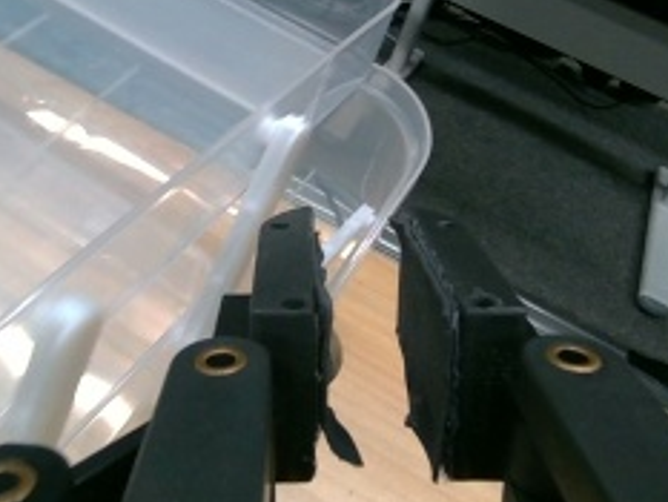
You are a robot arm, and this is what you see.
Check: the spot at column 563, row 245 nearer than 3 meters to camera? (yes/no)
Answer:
yes
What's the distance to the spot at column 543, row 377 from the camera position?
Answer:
roughly 0.07 meters
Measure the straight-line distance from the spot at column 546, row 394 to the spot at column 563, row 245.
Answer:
roughly 1.44 meters
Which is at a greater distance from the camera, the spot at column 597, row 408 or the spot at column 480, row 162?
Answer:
the spot at column 480, row 162
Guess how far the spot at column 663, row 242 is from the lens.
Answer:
roughly 1.44 meters
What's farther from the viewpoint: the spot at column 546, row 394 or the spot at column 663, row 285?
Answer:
the spot at column 663, row 285
